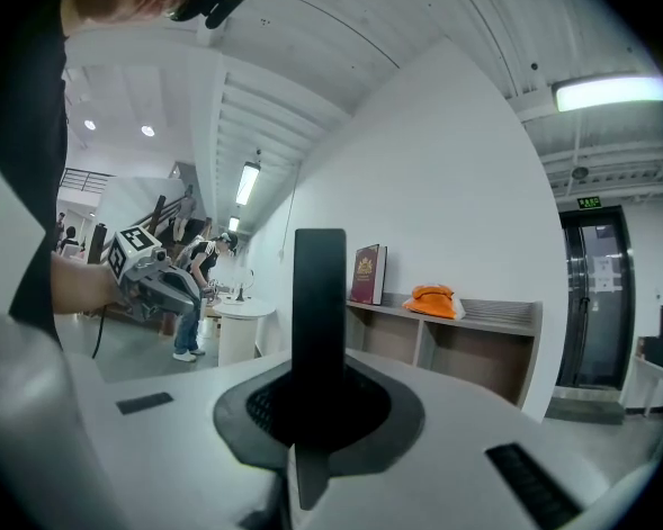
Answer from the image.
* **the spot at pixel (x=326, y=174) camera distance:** 1.32 meters.
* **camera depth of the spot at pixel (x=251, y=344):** 1.19 meters.
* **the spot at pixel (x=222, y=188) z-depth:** 2.81 meters.
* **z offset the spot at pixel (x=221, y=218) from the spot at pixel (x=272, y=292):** 2.27 meters.
